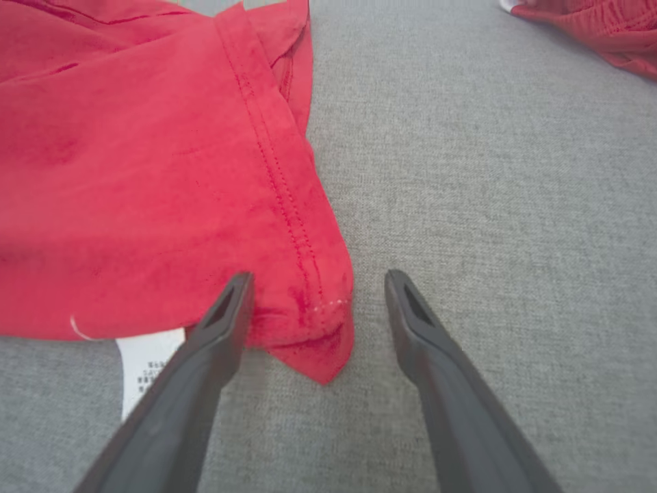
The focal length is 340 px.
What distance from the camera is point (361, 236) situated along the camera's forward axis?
127 mm

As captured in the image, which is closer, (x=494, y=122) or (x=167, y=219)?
(x=167, y=219)

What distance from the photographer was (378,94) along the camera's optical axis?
18.0cm

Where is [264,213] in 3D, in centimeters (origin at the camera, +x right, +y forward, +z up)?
(-2.5, 13.3, 1.3)

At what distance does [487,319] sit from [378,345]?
0.04 meters

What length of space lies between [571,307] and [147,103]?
20.6 centimetres

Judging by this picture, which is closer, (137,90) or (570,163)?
(570,163)

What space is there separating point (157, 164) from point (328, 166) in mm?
76

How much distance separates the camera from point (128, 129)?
16.6cm

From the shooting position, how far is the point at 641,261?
115 millimetres

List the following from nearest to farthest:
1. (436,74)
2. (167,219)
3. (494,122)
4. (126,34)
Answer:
(167,219)
(494,122)
(436,74)
(126,34)

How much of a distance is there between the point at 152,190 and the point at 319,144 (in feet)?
0.25

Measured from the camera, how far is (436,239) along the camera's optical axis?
0.408ft

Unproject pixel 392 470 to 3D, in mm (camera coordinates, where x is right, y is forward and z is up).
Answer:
(17, 85, -60)

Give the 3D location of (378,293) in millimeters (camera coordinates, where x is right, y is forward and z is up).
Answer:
(17, 114, -16)

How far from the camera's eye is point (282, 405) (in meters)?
0.10

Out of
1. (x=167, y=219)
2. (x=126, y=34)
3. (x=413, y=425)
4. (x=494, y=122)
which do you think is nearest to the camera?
(x=413, y=425)

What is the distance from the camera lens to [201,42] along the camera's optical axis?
0.19 m

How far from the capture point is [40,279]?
0.12 meters

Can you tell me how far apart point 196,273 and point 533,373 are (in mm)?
116

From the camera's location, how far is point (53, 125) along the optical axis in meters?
0.17

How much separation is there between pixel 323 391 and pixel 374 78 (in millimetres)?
167

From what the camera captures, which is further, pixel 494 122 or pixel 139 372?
pixel 494 122
